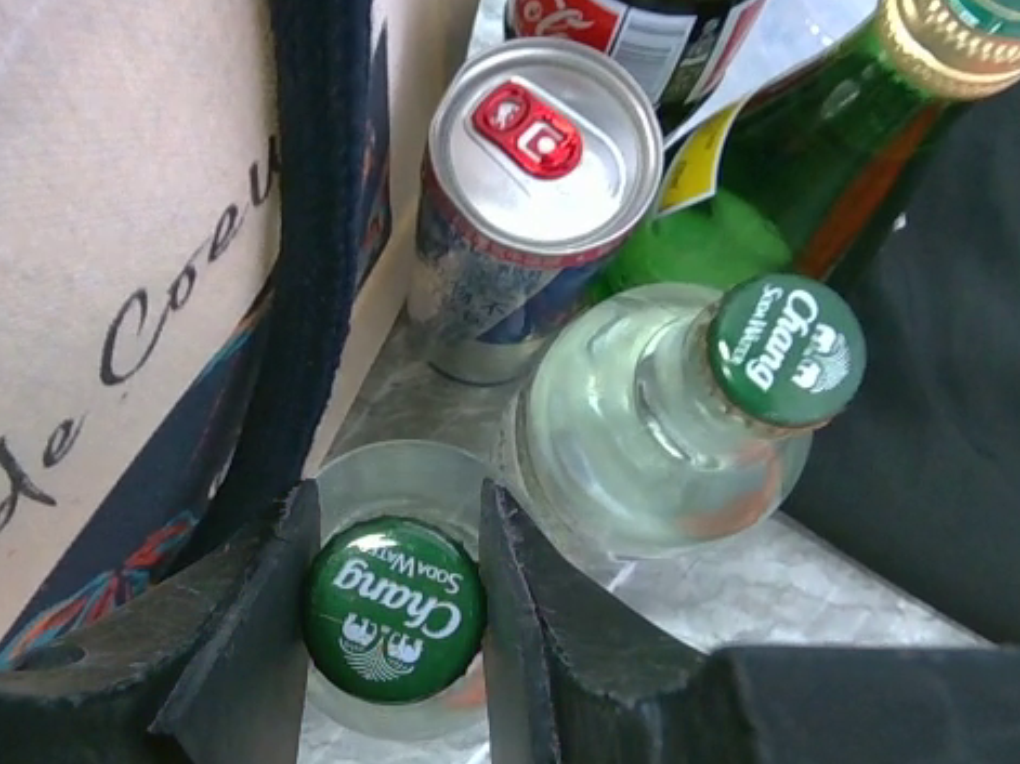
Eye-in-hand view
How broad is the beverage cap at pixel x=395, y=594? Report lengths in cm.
2.6cm
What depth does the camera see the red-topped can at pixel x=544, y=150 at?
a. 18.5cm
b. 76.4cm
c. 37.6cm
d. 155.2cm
a. 18.5cm
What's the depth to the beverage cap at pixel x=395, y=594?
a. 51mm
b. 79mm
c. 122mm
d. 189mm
c. 122mm
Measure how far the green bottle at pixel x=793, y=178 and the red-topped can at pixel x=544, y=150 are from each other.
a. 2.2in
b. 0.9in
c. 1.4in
a. 2.2in
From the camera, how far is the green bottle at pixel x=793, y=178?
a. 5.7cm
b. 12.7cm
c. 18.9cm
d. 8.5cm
c. 18.9cm
